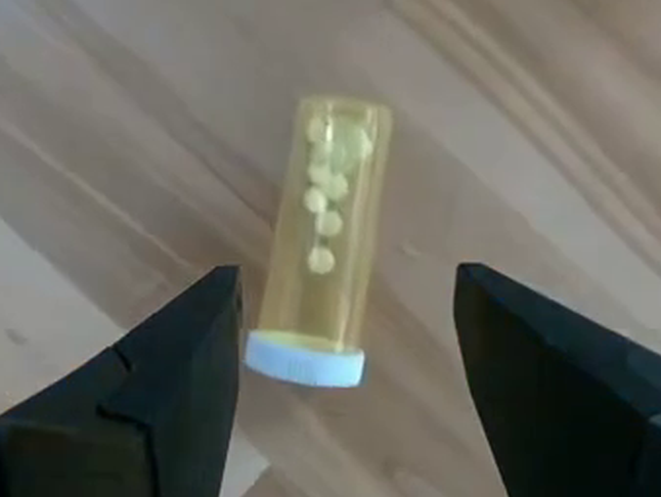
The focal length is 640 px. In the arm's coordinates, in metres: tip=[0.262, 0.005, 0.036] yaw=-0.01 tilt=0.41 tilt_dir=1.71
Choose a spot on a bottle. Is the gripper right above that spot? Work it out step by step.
Bottle: at (306, 349)
Spot straight below the gripper: (352, 263)
Offset right in the image ≈ -0.011 m
Offset up in the image ≈ -0.019 m
Image right, in the arm's axes = (cos(yaw), sin(yaw)) = (cos(-0.01), sin(-0.01)) = (1.000, -0.010)
Image up, in the arm's axes = (-sin(yaw), cos(yaw)) = (0.010, 1.000)
Move = offset right × image right + offset up × image up = -0.011 × (1.000, -0.010) + (-0.019) × (0.010, 1.000) = (-0.011, -0.019) m
Goal = tip + move = (0.262, 0.005) + (-0.011, -0.019) = (0.251, -0.014) m
Distance to move = √((-0.011)² + (-0.019)²) = 0.022 m
Lined up (within 0.02 m)? 0.022 ≥ 0.02, so no
